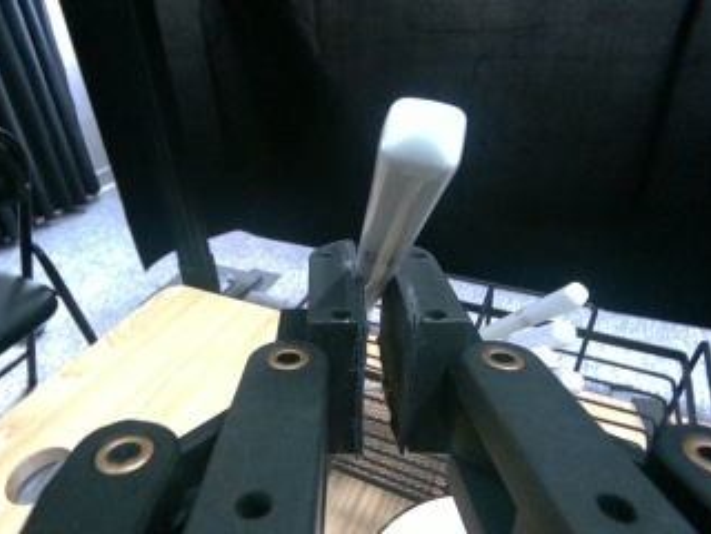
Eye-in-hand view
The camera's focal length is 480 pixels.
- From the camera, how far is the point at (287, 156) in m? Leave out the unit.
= 1.39
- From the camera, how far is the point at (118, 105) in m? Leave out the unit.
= 1.20
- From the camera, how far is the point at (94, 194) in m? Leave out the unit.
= 2.28
